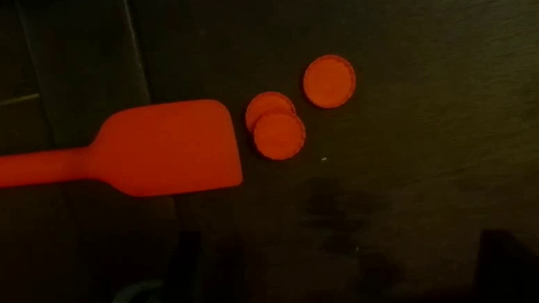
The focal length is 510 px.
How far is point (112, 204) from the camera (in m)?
0.338
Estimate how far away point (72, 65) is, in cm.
31.3
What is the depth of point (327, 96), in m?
0.312
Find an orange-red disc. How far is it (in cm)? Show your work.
Pixel: (330, 77)
Edge pixels: (329, 54), (329, 107)
Apparent size = 107 − 54 = 53 px
True size ≈ 3.1 cm
Distance from the camera = focal length × true size ÷ apparent size = 510 × 3.1 ÷ 53 = 29.8 cm
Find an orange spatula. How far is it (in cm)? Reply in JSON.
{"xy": [163, 151], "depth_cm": 31.7}
